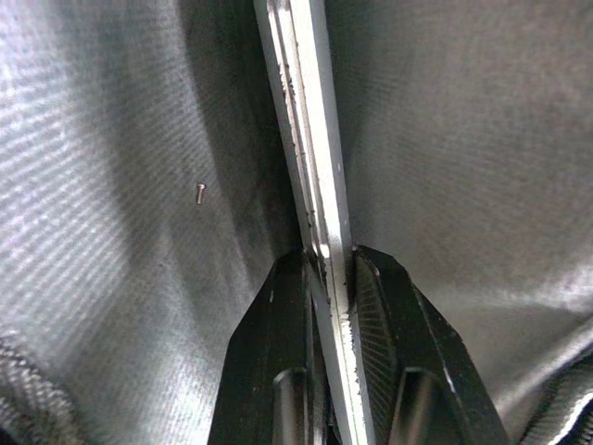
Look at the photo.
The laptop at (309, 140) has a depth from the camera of 3.0 in.
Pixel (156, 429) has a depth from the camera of 3.2 in.
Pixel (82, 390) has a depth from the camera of 2.5 in.
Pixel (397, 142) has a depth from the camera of 3.6 in.
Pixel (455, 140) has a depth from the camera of 3.0 in.
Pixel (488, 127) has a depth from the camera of 2.7 in.
